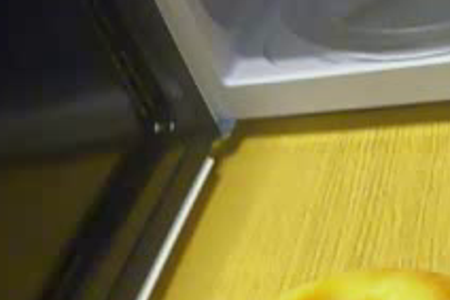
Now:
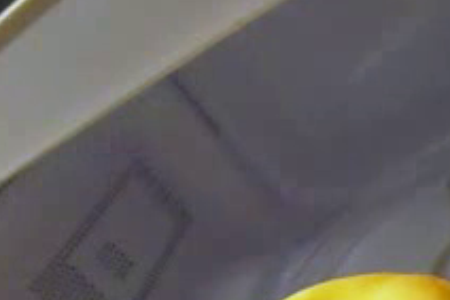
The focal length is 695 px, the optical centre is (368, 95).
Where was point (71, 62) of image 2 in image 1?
out of view
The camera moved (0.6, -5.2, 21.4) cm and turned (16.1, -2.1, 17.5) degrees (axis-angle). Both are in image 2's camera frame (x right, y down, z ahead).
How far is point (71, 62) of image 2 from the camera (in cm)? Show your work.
Same point in image 1: out of view, so can't triangulate
Depth ≈ 12.1 cm
